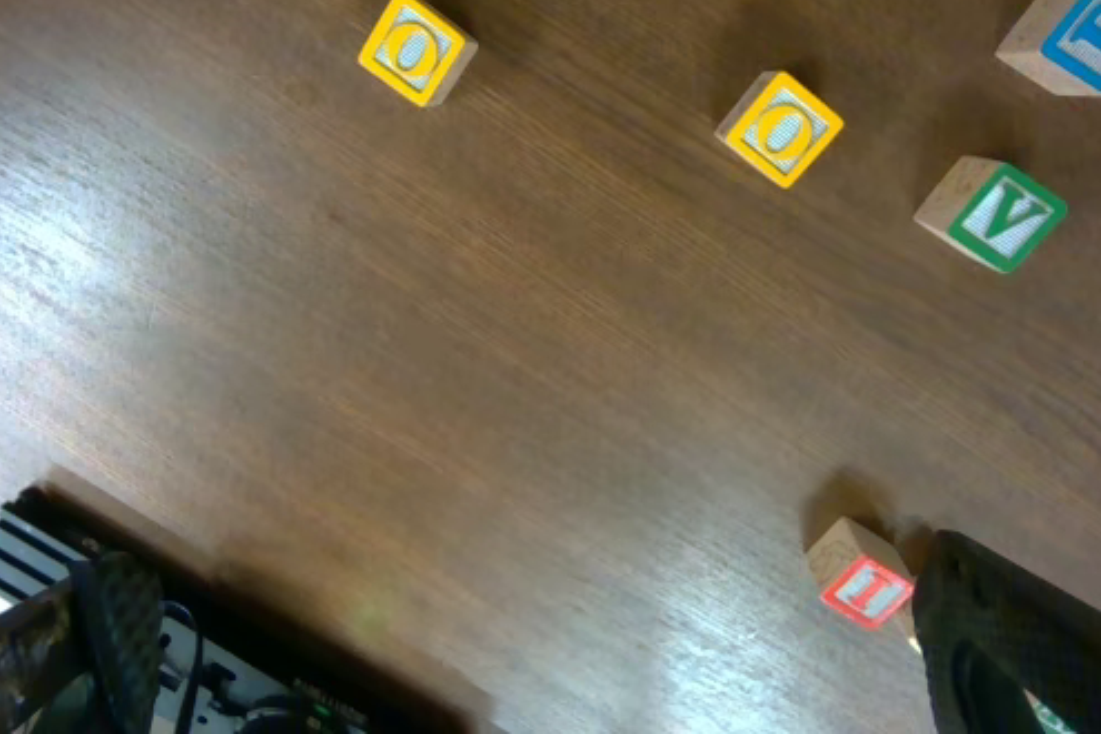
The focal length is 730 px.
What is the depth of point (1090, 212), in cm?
28.0
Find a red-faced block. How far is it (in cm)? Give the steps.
Pixel: (857, 566)
Endpoints: (827, 605), (889, 544)
Apparent span = √((889 − 827)² + (605 − 544)²) = 87 px
Real span ≈ 3.9 cm
Distance from the camera = focal length × real span ÷ apparent span = 730 × 3.9 ÷ 87 = 32.7 cm
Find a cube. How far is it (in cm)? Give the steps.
Pixel: (417, 52)
Endpoints: (377, 25), (456, 78)
Apparent span = √((456 − 377)² + (78 − 25)²) = 95 px
Real span ≈ 3.4 cm
Distance from the camera = focal length × real span ÷ apparent span = 730 × 3.4 ÷ 95 = 26.1 cm
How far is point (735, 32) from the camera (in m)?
0.276
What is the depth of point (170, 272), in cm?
34.1
